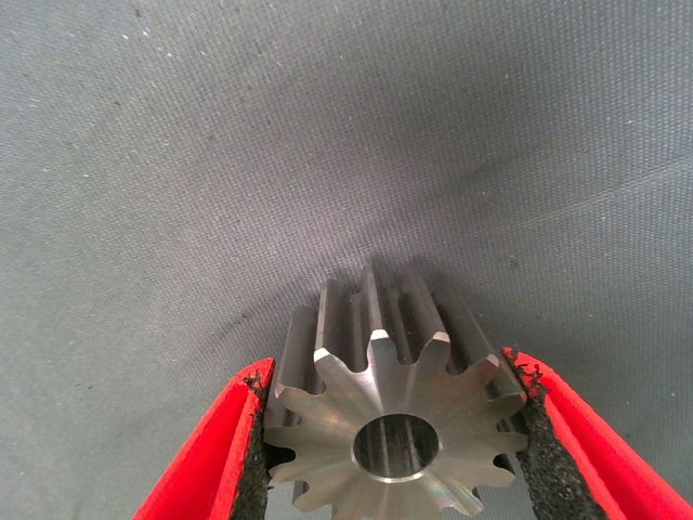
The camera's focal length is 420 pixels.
### I want to know how far the point at [432, 226] is from the point at [23, 443]. [m] Digits only.
0.144

### Tell me how far into the scene the point at [237, 70] sits, measured from the camera. [m] Digits only.
0.080

### What's the depth to the point at [450, 53] in m? Digits only.
0.079

